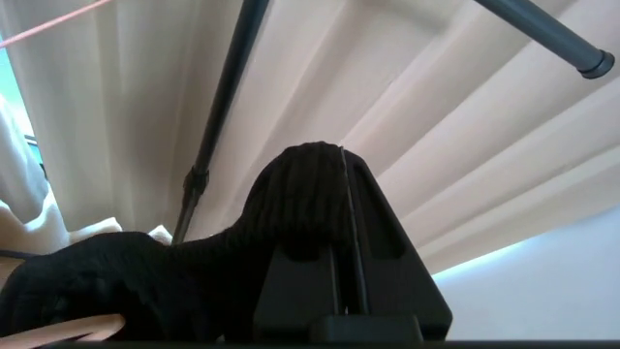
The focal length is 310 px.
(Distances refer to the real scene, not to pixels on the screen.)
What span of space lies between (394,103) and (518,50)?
0.732 ft

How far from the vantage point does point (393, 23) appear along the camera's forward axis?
483 millimetres

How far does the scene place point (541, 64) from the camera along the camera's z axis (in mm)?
536

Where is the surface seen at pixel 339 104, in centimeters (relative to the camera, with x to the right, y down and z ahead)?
(6.7, -14.4, 65.3)

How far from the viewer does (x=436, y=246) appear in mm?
1183

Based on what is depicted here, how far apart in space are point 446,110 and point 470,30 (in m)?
0.187

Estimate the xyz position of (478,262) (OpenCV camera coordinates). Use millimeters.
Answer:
(576, 300, 1047)

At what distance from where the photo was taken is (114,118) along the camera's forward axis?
2.263 ft

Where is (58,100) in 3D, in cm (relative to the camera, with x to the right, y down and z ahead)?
(-50.8, -14.9, 63.2)

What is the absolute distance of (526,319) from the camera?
0.872 m

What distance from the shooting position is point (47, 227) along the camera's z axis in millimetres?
989

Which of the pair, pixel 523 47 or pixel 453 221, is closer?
pixel 523 47

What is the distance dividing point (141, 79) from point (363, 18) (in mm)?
422

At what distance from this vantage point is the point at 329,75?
58.1 cm

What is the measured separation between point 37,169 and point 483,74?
1.093 m

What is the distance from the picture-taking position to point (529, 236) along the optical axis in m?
0.947

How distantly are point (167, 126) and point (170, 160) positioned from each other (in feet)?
0.462

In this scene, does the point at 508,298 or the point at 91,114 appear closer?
the point at 91,114

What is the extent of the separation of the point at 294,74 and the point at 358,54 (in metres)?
0.124

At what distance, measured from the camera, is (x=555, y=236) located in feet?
2.918

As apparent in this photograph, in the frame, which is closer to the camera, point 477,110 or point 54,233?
point 477,110
